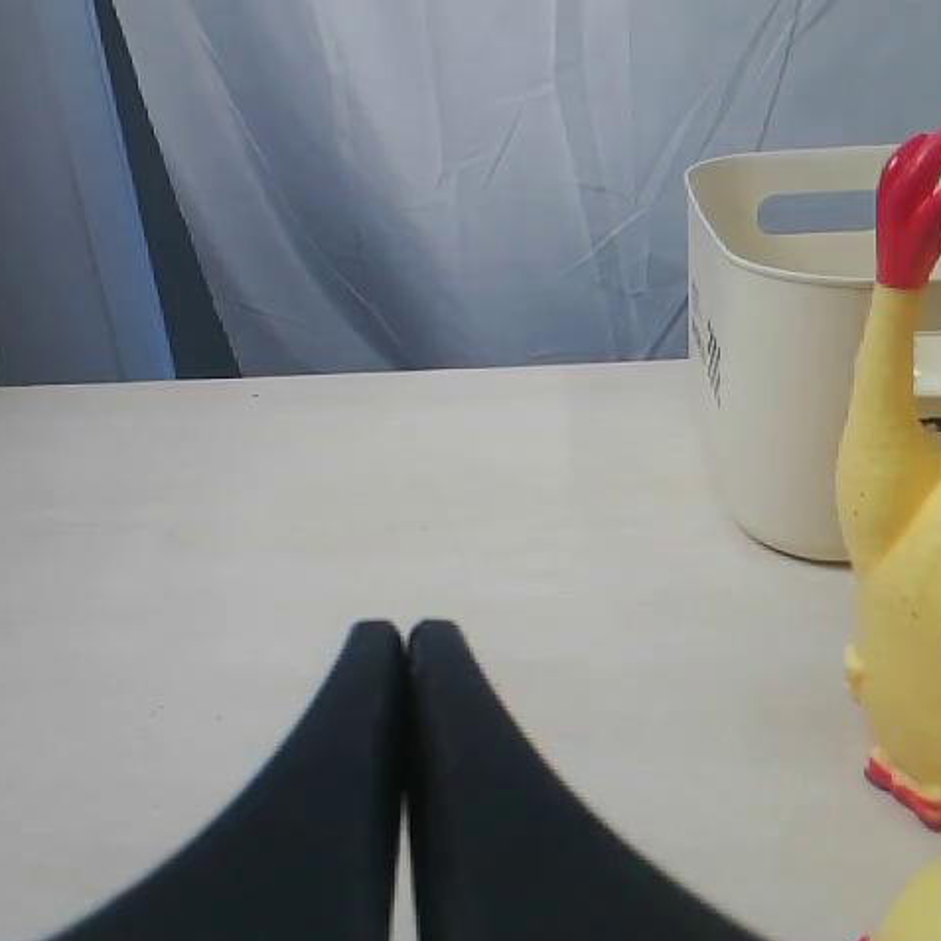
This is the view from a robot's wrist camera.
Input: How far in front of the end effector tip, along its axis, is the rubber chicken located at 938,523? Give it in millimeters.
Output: 161
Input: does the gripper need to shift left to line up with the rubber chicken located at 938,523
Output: no
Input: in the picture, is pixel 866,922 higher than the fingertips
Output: no
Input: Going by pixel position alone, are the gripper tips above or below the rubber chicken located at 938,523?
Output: below
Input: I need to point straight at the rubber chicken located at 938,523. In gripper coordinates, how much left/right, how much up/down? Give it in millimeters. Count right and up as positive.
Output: 158, -56
